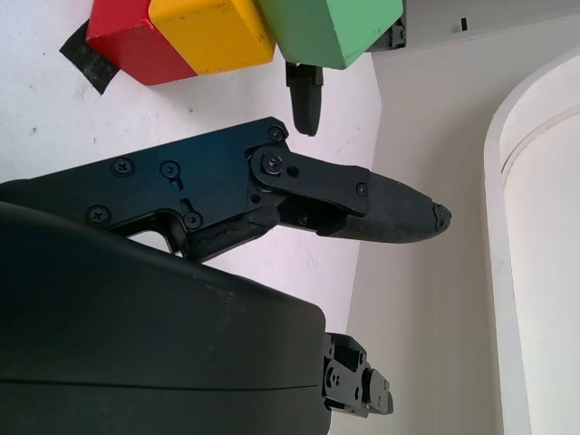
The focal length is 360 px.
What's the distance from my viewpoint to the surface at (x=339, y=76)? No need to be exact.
0.58 metres

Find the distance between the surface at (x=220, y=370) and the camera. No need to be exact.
0.06 metres

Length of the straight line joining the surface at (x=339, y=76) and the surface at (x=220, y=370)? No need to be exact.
0.58 metres

